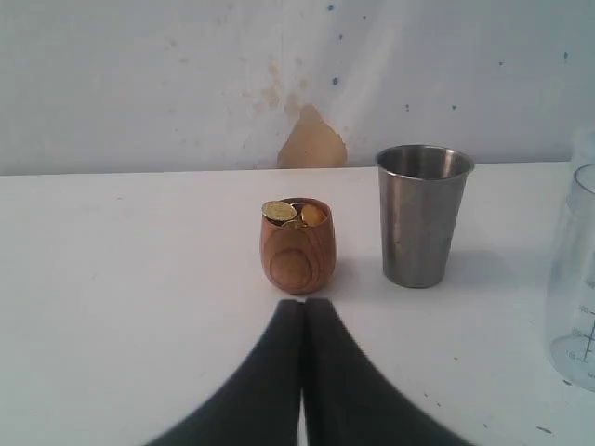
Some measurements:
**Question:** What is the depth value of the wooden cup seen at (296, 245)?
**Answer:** Approximately 41.6 cm.

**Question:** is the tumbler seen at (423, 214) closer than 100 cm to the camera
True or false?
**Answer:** True.

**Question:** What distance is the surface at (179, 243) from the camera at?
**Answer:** Approximately 53.4 cm.

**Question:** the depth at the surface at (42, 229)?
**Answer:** Approximately 57.7 cm.

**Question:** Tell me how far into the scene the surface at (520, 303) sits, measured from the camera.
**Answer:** Approximately 42.1 cm.

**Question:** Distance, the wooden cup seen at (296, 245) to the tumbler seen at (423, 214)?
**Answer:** Approximately 11.7 cm.

